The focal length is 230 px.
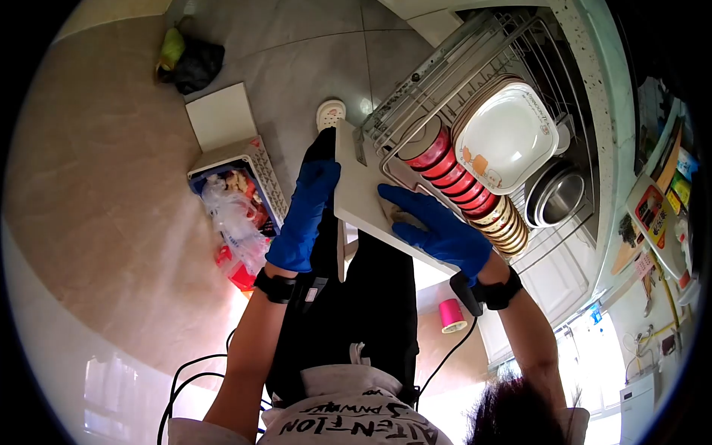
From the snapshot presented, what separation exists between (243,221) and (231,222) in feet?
0.168

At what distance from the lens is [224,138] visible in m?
0.806

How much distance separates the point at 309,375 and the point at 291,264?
0.187m

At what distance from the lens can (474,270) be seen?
0.767ft

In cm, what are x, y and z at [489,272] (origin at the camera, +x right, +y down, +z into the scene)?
(15.3, 5.7, 22.9)

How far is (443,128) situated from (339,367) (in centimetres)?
42.8

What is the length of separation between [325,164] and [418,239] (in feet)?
0.538

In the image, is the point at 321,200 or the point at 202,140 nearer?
the point at 321,200

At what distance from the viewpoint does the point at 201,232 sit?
80.8 cm

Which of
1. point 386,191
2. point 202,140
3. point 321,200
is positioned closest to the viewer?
point 321,200

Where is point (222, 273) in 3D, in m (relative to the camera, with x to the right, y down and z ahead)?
(-0.608, 0.232, 0.910)

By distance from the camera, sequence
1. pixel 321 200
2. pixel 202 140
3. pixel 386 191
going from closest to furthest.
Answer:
pixel 321 200 < pixel 386 191 < pixel 202 140

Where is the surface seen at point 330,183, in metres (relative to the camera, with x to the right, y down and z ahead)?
(-0.031, -0.047, 0.276)

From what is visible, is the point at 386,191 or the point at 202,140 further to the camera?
the point at 202,140

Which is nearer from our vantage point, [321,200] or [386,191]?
[321,200]

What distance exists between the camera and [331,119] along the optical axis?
0.780 metres

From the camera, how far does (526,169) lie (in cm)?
34.2

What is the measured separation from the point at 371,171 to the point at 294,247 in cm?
17.5

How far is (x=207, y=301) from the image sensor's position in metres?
0.752

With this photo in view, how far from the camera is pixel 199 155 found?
2.631ft

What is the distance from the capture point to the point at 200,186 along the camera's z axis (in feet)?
2.529

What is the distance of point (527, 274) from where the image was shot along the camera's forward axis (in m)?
1.231

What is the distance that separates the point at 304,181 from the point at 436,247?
179 mm
